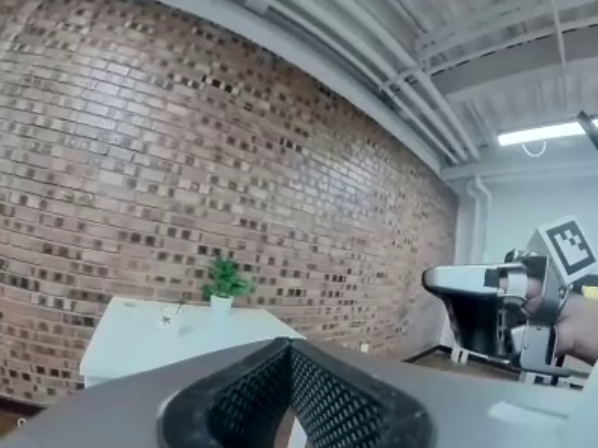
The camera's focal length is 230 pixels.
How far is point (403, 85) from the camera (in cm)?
146.2
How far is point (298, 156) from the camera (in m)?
1.396
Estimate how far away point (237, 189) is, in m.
1.199
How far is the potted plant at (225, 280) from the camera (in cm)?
109.2
